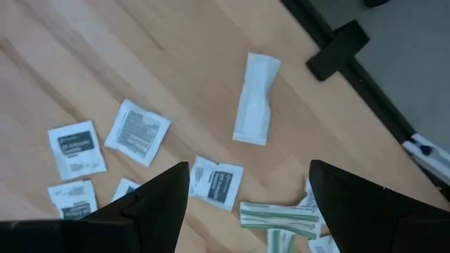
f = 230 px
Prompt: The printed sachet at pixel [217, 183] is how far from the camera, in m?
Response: 0.244 meters

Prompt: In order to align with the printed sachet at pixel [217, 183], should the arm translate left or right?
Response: left

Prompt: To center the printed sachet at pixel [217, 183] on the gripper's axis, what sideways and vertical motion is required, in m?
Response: left by 0.021 meters; down by 0.083 meters

